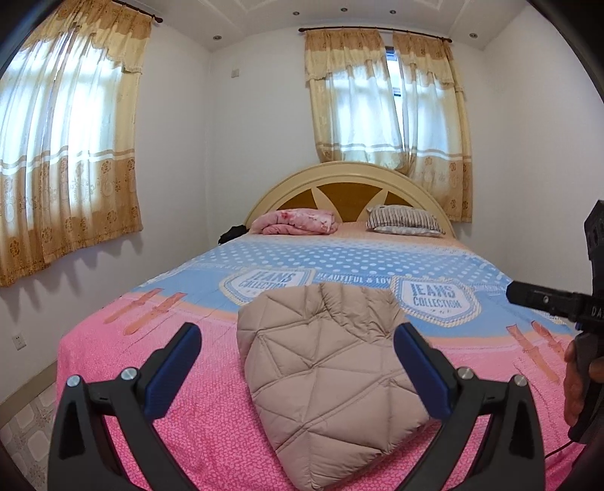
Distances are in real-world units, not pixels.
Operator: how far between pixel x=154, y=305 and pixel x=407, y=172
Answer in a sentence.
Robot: From pixel x=154, y=305 to pixel x=407, y=172 it is 2.03 meters.
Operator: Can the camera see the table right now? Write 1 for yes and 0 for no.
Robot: 0
